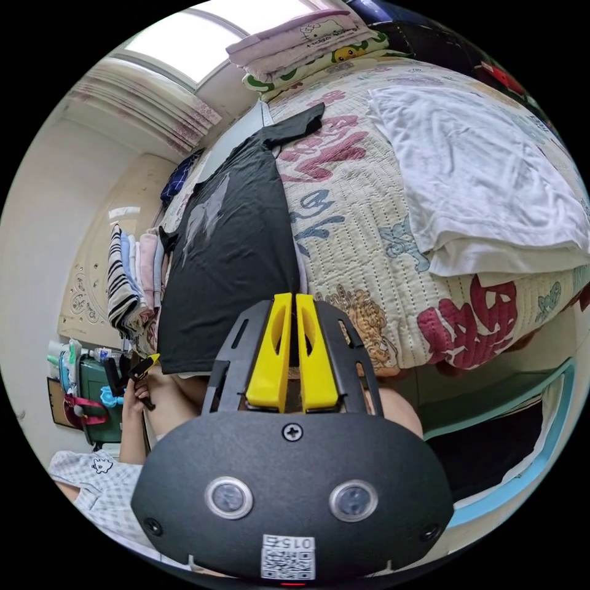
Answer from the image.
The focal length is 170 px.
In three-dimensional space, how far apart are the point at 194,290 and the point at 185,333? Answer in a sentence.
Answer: The distance separating the point at 194,290 and the point at 185,333 is roughly 13.9 cm.
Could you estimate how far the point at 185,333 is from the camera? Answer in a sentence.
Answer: Relative to the camera, the point at 185,333 sits at a depth of 47.6 cm.
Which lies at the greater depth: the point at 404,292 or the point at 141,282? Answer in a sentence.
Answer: Ranking the point at 404,292 and the point at 141,282 by depth, the farther comes out as the point at 141,282.
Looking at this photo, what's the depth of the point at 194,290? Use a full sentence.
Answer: The distance between the camera and the point at 194,290 comes out to 49.9 cm.
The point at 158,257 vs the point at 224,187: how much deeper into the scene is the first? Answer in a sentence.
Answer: The difference in camera distance, the point at 158,257 minus the point at 224,187, is 25.9 cm.
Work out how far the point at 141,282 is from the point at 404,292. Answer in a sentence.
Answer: The distance separating the point at 141,282 and the point at 404,292 is roughly 111.0 cm.
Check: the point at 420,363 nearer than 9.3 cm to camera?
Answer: no
